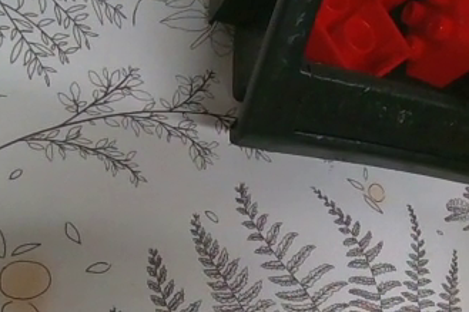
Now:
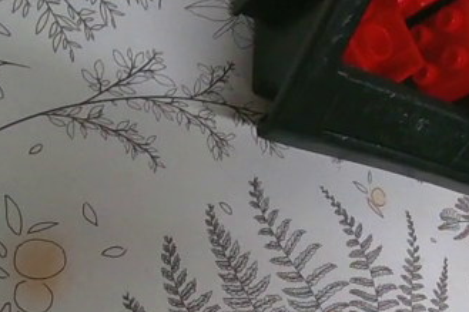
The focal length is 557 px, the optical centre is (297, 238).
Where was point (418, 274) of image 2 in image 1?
[424, 268]
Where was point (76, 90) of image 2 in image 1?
[53, 113]
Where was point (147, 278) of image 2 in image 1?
[133, 291]
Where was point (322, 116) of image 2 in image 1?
[293, 117]
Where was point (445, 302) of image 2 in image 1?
[456, 296]
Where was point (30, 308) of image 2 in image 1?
out of view
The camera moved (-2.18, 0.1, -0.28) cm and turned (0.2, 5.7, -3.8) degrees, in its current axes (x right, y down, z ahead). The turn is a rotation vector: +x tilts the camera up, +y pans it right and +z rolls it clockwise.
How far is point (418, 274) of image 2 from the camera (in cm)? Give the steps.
In image 1: (424, 268)
Lens distortion: small
With the camera's turn undone = (424, 268) rotated by (-0.2, -5.7, 3.8) degrees = (365, 276)
Parallax in x = 365 − 418 = -53 px
Pixels from centre = 365 − 297 = 68 px
Depth = (focal length × move right − pixels from centre × move ahead) / parallax = (557 × (-2.18) − 68 × (-0.28)) / (-53) = (-1214.26 − (-19.04)) / (-53) = -1195.22 / (-53) = 22.6 cm
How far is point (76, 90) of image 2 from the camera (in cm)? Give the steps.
In image 1: (53, 113)
Lens distortion: small
With the camera's turn undone = (53, 113) rotated by (-0.2, -5.7, 3.8) degrees = (-7, 90)
Parallax in x = -7 − 76 = -83 px
Pixels from centre = -7 − 297 = -304 px
Depth = (focal length × move right − pixels from centre × move ahead) / parallax = (557 × (-2.18) − (-304) × (-0.28)) / (-83) = (-1214.26 − 85.12) / (-83) = -1299.38 / (-83) = 15.7 cm
